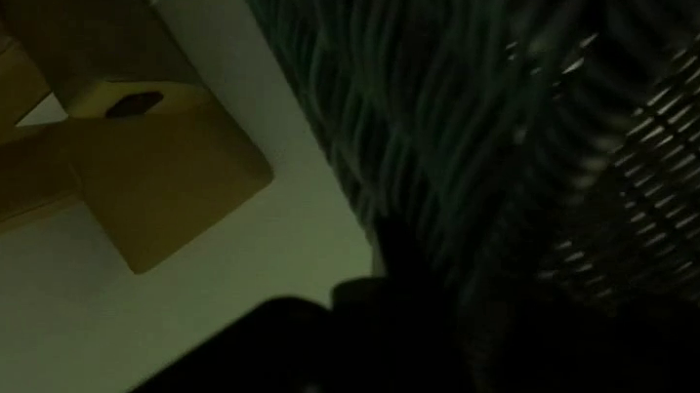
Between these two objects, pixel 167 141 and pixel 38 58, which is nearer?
pixel 38 58

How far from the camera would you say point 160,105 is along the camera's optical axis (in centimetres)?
195.6

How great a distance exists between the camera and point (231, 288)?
242.0cm

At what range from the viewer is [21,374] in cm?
212.7

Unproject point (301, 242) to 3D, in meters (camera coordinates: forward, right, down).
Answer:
(2.333, -0.163, 0.149)

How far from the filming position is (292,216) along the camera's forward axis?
232.0 cm

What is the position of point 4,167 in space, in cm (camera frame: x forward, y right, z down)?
(222.8, -111.5, -9.4)

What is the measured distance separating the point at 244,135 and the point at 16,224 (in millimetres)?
779

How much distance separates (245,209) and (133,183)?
410 mm

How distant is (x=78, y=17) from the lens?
166.8cm

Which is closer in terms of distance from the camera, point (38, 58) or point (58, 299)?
point (38, 58)

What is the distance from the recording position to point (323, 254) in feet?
7.625

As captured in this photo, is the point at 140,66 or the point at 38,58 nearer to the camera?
the point at 38,58

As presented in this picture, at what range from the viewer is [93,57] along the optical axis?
1593 millimetres

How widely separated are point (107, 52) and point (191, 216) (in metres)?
0.812

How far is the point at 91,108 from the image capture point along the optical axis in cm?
160.1

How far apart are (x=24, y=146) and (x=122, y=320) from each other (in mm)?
680

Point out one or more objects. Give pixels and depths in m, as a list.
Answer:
- cardboard box (52, 78): 1.534 m
